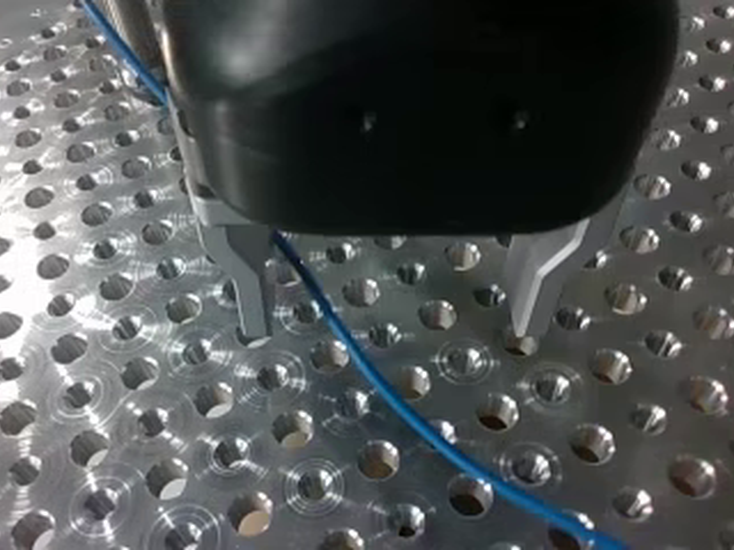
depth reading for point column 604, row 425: 15.1 cm
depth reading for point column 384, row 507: 14.2 cm
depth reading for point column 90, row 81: 23.4 cm
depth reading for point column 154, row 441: 15.3 cm
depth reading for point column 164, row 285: 18.0 cm
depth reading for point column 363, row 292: 17.7 cm
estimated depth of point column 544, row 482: 14.4 cm
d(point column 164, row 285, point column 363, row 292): 5.2 cm
